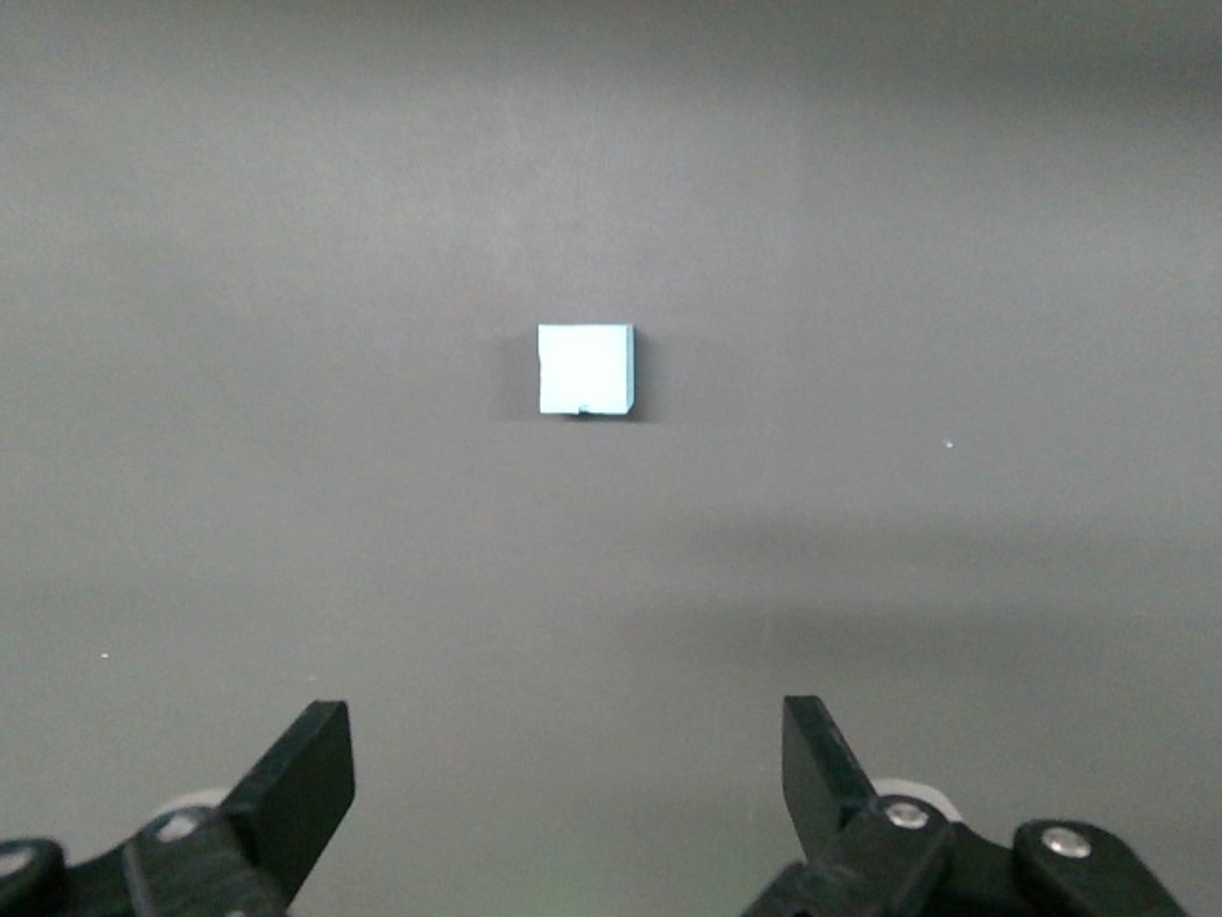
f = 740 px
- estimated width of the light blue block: 64 mm.
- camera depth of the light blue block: 516 mm.
